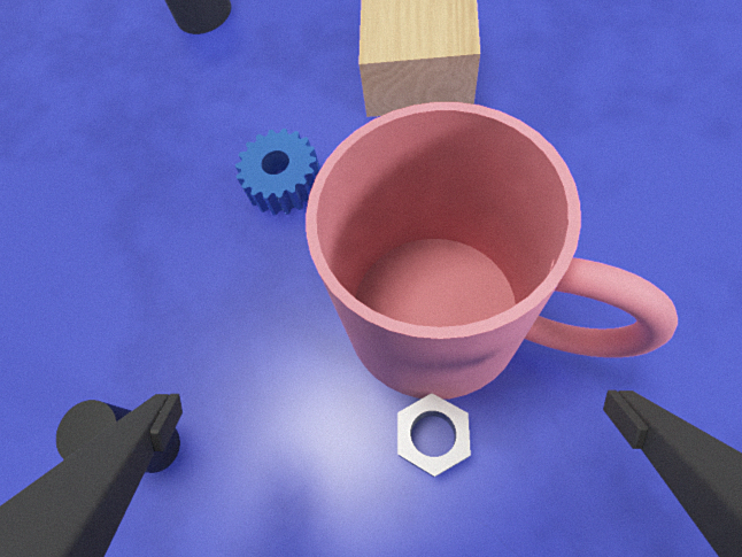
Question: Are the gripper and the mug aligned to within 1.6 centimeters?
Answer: no

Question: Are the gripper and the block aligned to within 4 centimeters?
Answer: no

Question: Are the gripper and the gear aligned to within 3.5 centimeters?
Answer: no

